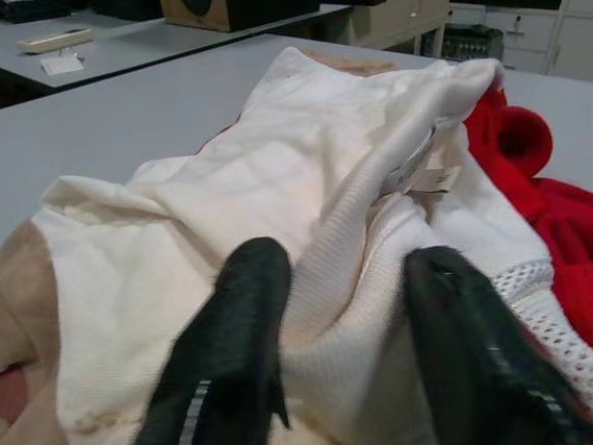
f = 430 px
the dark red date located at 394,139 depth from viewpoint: Not in frame
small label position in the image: 431,177
